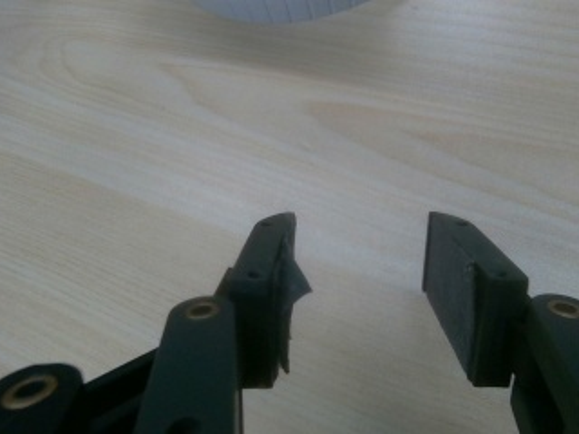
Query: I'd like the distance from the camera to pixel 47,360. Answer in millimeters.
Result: 156mm
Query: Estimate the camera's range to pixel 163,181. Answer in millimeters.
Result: 175mm
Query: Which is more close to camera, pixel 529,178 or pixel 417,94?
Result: pixel 529,178
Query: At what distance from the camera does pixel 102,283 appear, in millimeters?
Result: 163mm
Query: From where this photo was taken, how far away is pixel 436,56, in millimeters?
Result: 165mm
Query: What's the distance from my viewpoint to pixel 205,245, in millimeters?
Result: 158mm
